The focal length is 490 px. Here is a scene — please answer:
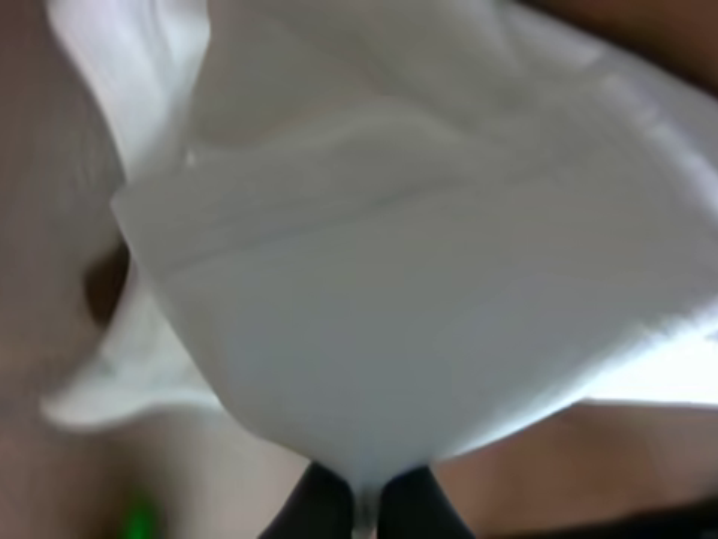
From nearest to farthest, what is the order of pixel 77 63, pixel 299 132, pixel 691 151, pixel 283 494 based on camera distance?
pixel 77 63
pixel 299 132
pixel 691 151
pixel 283 494

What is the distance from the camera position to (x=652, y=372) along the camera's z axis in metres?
0.299

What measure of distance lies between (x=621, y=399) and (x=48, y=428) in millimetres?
328

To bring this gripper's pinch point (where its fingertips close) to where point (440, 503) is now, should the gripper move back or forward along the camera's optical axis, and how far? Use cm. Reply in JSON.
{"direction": "back", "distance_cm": 3.3}

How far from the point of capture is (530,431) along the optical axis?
313 mm

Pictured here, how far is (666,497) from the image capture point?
17.06 inches

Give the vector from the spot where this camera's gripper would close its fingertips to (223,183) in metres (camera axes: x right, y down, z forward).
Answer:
(-0.045, -0.063, 0.069)

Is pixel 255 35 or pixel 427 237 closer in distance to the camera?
pixel 255 35

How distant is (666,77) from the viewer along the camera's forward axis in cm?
19.3

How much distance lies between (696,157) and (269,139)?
0.611ft

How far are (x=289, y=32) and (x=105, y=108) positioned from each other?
0.060 m

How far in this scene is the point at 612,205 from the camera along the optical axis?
8.07 inches

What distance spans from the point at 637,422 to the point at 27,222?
0.382 m

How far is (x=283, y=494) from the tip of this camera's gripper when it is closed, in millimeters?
215

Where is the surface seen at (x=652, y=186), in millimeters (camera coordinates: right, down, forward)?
(129, -36, 211)

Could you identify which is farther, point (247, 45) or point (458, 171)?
point (458, 171)

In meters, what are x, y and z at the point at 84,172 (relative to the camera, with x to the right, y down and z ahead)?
(-0.090, -0.032, 0.159)

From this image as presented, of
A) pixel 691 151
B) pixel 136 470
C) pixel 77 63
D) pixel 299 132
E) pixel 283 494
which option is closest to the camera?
pixel 77 63

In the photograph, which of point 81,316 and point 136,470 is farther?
point 136,470

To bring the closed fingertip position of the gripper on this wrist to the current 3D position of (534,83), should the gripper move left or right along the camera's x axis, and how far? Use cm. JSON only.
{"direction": "right", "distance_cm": 6.5}

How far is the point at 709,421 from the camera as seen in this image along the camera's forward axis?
1.222 feet

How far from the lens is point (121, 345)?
0.480 feet

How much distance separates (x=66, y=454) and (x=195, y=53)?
19.0cm

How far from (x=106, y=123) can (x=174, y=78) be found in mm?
27

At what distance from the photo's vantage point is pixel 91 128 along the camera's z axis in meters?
0.152

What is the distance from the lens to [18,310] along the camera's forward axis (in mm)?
179

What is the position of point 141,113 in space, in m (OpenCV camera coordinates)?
(-0.067, -0.048, 0.148)
